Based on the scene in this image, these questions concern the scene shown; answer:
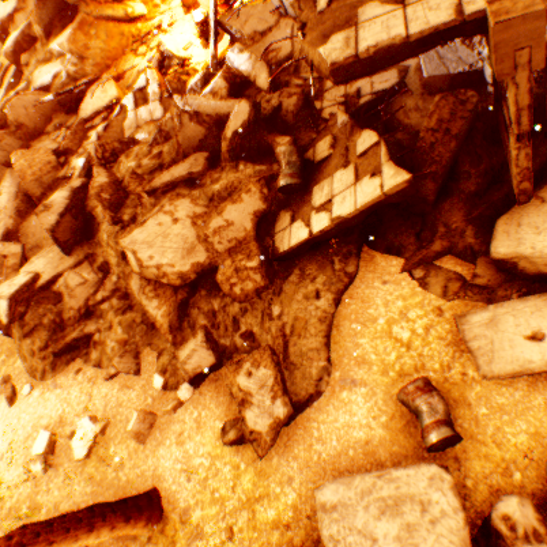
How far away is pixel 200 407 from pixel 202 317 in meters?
1.70

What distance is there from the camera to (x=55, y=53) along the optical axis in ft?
55.0

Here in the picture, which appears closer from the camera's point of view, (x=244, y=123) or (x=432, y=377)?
(x=432, y=377)

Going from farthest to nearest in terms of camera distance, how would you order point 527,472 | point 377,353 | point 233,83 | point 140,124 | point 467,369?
1. point 140,124
2. point 233,83
3. point 377,353
4. point 467,369
5. point 527,472

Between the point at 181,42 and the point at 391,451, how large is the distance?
43.3 ft

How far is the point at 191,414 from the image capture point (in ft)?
26.4

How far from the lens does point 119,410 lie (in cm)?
873

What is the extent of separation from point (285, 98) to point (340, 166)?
2.89 m

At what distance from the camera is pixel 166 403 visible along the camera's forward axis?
8.29 meters

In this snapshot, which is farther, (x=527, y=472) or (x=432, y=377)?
(x=432, y=377)

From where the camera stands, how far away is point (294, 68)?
10615 mm

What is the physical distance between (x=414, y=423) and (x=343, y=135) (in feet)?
16.6

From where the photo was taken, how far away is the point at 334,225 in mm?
7329

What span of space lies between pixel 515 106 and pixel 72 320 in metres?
9.64

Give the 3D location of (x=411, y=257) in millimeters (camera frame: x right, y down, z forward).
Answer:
(2465, -309, 7844)

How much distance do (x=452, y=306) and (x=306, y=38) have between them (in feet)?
15.2

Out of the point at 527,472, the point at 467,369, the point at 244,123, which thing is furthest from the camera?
the point at 244,123

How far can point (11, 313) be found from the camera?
32.1 ft

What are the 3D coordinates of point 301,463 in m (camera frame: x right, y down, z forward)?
(0.42, 2.86, 6.91)

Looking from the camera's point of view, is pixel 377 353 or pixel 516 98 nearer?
pixel 516 98

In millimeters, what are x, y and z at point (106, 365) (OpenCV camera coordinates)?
(-3585, 1932, 9466)

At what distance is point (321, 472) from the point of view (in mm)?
6722

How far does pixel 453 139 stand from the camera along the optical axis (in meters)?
6.74
